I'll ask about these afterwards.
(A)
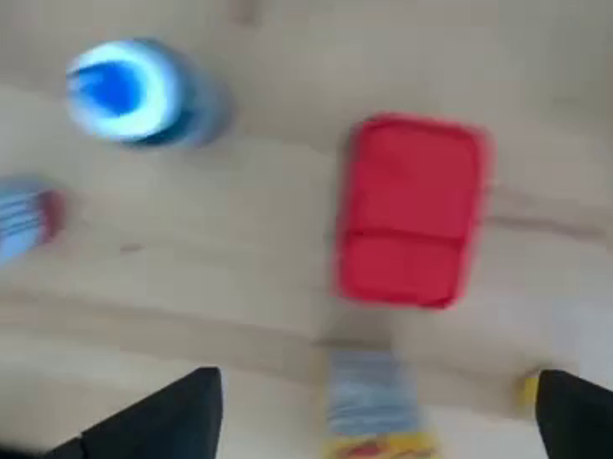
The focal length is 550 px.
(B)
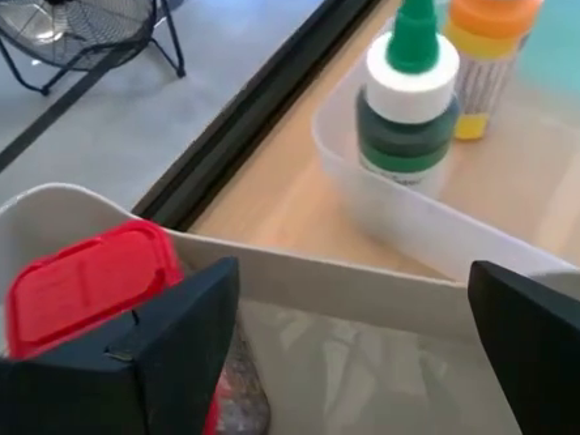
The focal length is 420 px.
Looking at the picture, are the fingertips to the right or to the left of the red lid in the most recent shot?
Right
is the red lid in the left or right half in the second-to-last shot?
Right
